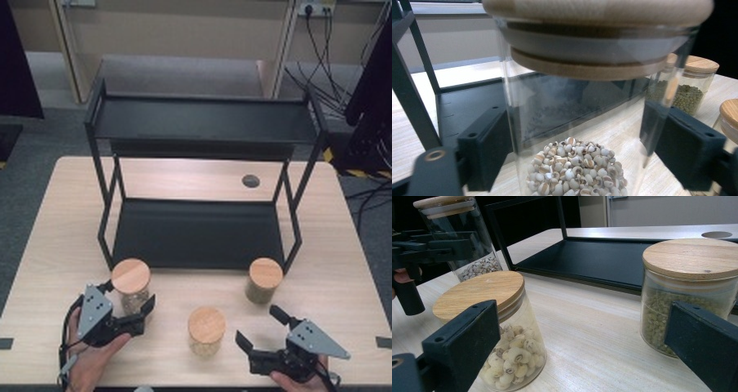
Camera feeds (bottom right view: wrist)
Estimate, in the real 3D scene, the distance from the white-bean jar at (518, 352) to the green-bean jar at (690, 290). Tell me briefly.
Straight line: 0.125m.

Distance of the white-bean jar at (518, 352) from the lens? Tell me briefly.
About 0.127m from the camera.

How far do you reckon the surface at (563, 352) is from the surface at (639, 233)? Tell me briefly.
About 0.443m, straight-line.

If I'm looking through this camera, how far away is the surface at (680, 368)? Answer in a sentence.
The depth is 0.140m.

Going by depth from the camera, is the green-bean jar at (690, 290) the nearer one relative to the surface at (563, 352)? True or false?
True

